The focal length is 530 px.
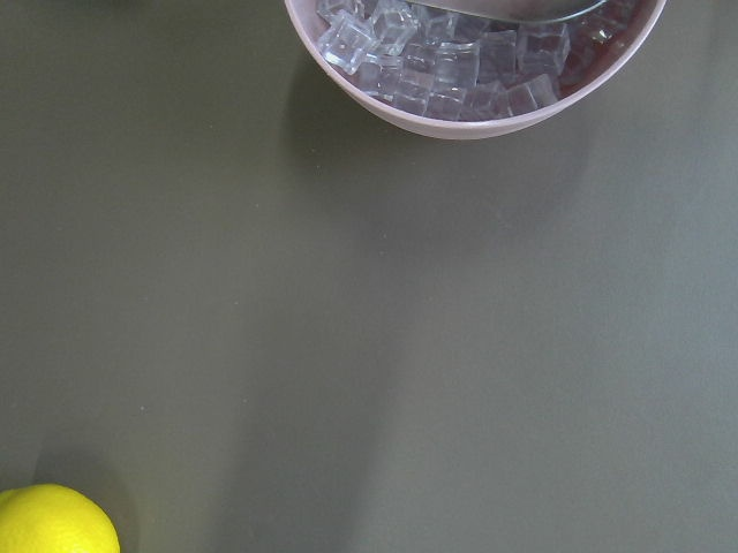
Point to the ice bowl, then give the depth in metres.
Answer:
(483, 125), 0.262 metres

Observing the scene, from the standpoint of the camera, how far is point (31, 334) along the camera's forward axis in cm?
37.0

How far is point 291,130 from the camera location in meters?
0.37

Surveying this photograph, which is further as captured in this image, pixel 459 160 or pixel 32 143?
pixel 32 143

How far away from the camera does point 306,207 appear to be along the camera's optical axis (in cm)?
36.0

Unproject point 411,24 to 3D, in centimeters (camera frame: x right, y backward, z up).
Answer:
(2.3, -30.7, 14.4)

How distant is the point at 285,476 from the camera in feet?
1.13

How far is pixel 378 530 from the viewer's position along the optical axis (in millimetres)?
337

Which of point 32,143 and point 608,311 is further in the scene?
point 32,143

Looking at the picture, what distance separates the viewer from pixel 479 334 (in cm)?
34.2

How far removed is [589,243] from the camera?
0.34 metres

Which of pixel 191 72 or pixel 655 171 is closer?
pixel 655 171

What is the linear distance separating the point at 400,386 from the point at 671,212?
20.5 cm

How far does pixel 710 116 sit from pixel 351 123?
0.23 meters

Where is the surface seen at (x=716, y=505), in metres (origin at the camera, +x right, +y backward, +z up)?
(0.209, -0.320, -0.139)

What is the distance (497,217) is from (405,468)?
17.2 centimetres

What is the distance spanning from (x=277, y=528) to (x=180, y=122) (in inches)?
11.08

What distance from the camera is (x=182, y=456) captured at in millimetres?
352
